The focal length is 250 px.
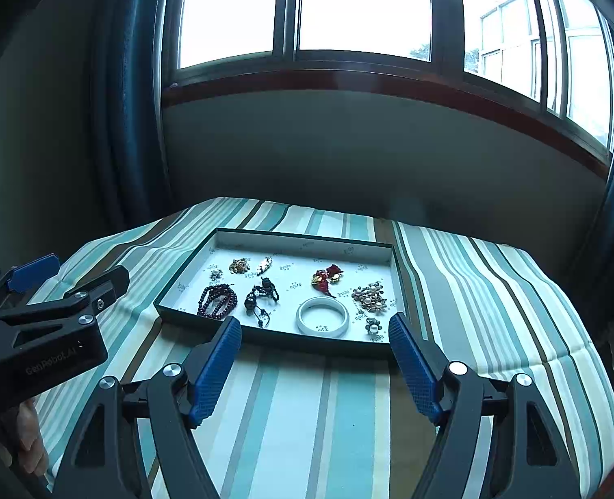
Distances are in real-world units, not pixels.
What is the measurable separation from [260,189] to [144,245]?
0.516m

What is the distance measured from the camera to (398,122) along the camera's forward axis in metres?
0.677

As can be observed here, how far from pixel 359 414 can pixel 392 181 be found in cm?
73.8

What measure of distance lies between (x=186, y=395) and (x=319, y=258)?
1.247ft

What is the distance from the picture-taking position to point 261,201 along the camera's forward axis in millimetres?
695

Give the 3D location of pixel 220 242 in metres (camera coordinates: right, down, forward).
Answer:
(-0.167, -0.013, 0.464)

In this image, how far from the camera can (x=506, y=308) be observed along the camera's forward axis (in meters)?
0.321

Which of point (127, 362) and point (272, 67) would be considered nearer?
point (127, 362)

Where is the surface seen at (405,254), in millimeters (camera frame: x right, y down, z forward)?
(203, 10, 485)

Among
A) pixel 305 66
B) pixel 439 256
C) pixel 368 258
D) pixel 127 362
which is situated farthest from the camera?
pixel 305 66

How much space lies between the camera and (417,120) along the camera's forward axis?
25.91 inches

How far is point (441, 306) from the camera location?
34.2 cm

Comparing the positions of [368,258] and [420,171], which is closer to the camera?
[368,258]

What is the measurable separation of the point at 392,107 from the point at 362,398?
2.522ft

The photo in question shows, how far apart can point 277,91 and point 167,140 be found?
0.527 metres

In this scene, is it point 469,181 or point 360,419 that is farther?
point 469,181

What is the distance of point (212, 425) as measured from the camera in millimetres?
195

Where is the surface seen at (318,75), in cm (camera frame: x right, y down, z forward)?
(3.1, -55.0, 65.1)

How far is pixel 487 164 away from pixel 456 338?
0.695 m

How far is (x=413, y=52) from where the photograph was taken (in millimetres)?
638

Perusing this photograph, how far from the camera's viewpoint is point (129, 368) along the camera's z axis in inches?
9.19

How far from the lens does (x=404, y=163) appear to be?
742 mm

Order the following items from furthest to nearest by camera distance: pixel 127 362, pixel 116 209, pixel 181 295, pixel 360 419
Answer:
pixel 116 209 → pixel 181 295 → pixel 127 362 → pixel 360 419
